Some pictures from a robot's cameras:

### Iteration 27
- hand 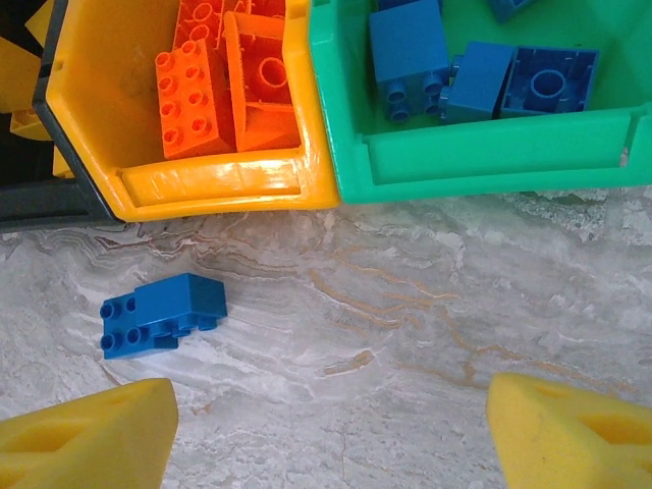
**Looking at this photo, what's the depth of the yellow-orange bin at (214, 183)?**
18.4 cm

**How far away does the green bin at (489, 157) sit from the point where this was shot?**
14.9 cm

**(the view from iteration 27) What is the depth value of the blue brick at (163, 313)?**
18.5 cm

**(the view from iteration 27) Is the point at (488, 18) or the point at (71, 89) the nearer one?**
the point at (71, 89)


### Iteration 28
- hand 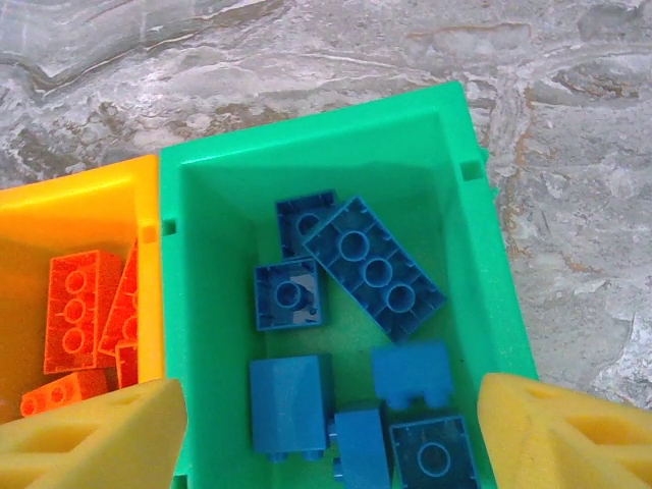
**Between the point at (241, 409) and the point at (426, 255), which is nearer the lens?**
the point at (241, 409)

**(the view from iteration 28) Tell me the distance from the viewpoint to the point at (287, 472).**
19.3 cm


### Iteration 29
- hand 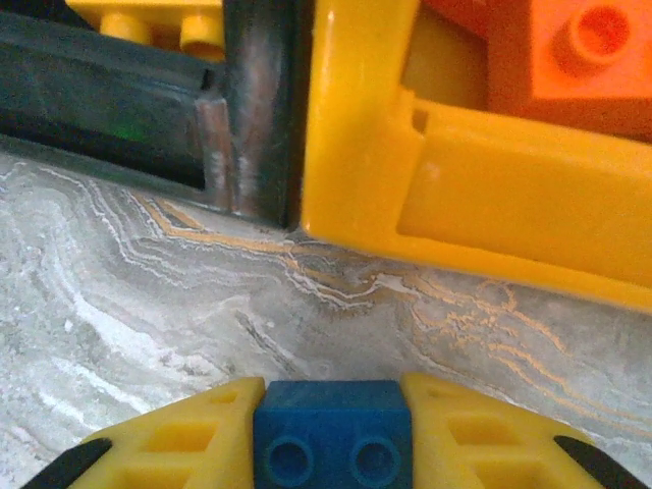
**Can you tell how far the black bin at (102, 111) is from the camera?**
6.3 cm

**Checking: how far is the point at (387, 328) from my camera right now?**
9.8 cm

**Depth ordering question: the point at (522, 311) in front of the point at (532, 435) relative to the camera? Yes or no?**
no

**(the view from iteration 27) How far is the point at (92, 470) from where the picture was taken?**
6.3 cm

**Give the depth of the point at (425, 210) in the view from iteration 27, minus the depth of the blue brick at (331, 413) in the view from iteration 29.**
11.2 cm

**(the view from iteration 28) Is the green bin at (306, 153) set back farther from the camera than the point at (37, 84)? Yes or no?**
no

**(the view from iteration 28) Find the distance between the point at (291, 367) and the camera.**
17.2 cm

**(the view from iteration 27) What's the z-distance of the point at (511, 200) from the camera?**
18.1 cm

